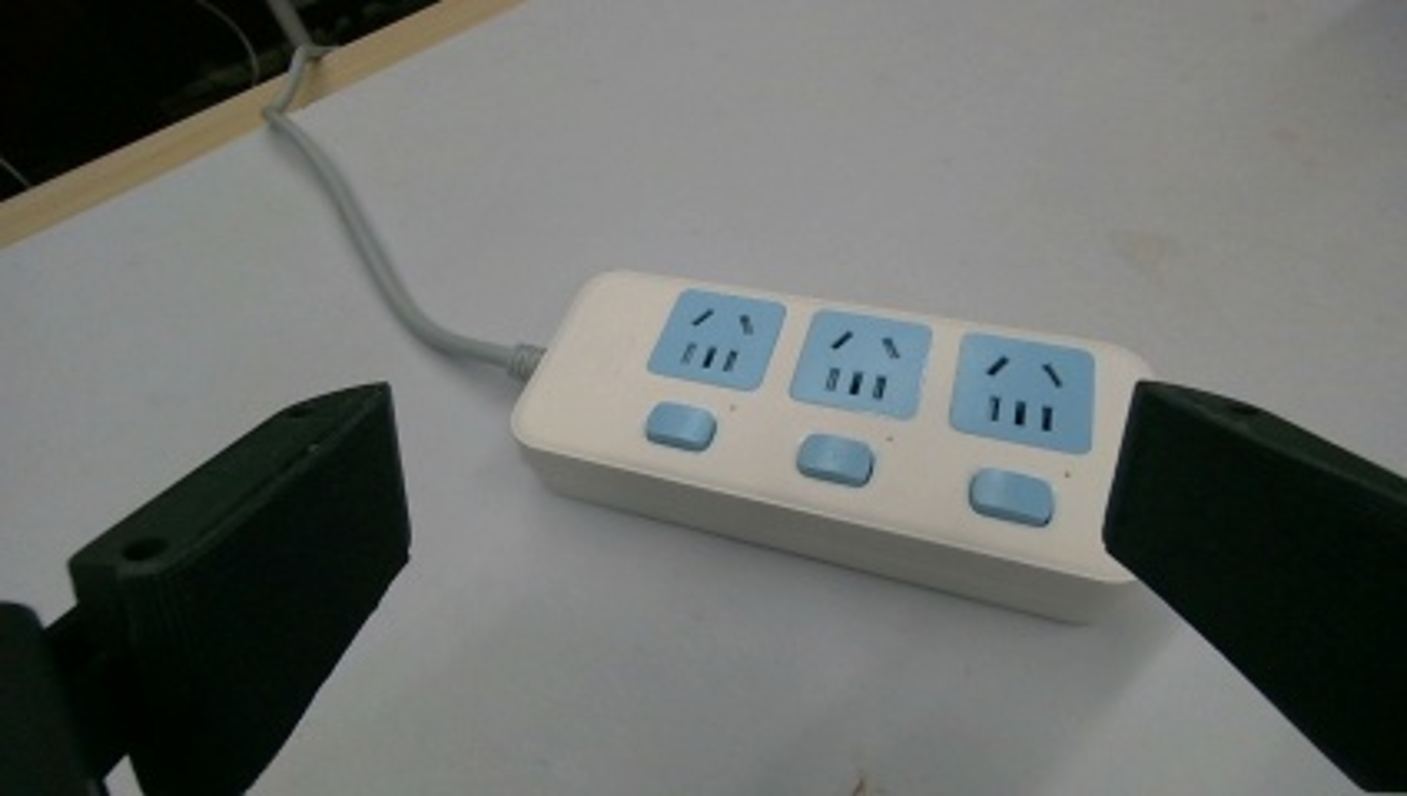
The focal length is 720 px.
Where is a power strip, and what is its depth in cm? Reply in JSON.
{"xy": [881, 439], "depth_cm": 18.5}
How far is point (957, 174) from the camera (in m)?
0.29
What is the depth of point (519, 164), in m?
0.33
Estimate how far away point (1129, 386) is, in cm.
18.5
